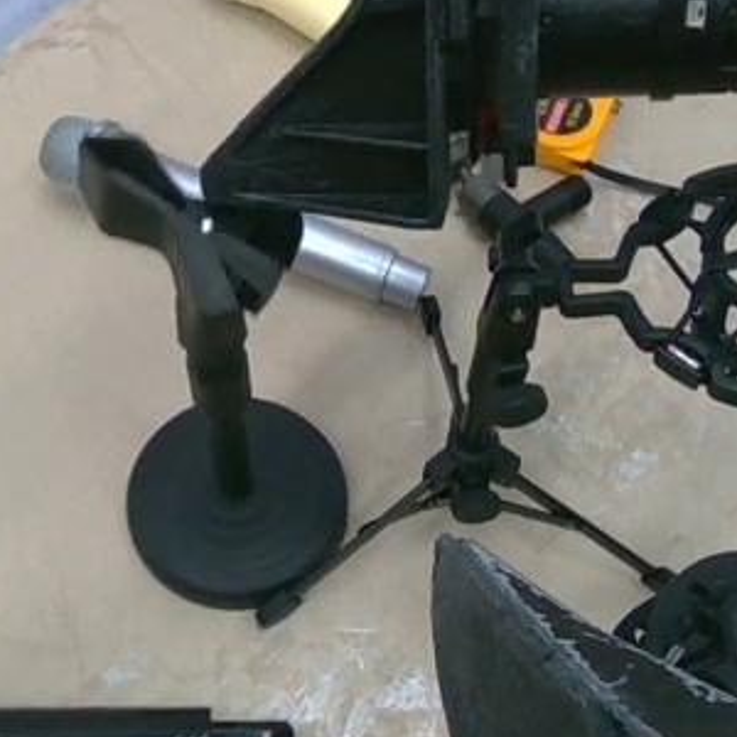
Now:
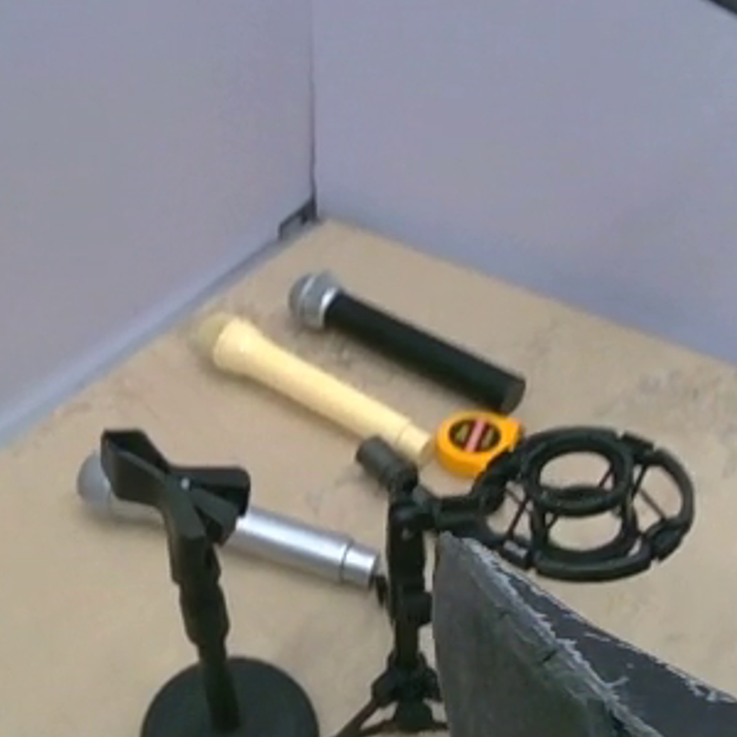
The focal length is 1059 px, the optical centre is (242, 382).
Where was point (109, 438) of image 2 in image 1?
[90, 148]
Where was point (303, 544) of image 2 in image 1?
[329, 251]
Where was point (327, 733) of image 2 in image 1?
[358, 504]
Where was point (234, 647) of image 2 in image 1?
[243, 382]
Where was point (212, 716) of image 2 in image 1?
[219, 481]
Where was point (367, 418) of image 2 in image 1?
hidden
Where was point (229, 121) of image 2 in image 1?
out of view
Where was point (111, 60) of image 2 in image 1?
out of view
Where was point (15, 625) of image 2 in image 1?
out of view
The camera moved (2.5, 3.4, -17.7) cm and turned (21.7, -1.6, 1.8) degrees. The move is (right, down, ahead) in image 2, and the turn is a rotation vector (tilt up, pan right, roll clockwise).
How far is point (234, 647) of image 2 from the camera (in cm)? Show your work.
Match in image 1: (243, 382)
Lens distortion: small
Corrected for the turn = (243, 382) rotated by (-21.7, 1.6, -1.8) degrees = (281, 803)
Parallax in y = 803 - 647 = 156 px
Pixels from centre = 803 - 382 = 421 px
Depth = (focal length * move down - pixels from centre * move ahead) / parallax = (1059 * 3.4 - 421 * (-17.7)) / 156 = (3600.6 - (-7451.7)) / 156 = 11052.3 / 156 = 70.8 cm
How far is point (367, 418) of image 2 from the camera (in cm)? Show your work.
Match in image 1: hidden, so can't triangulate
Estimated depth ~ 82.8 cm
